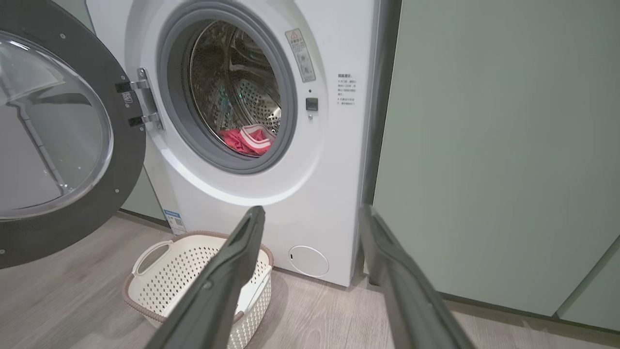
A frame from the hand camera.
From the camera, how far is the surface at (159,56)? Answer: Its depth is about 50.8 centimeters.
Please determine whether the surface at (532,309) is closer to the camera than the surface at (379,277). Write 1 for yes and 0 for no. Answer: 0
Okay, how far behind the surface at (490,169) does the surface at (94,18) sit? Answer: Looks like 10.0 centimeters.
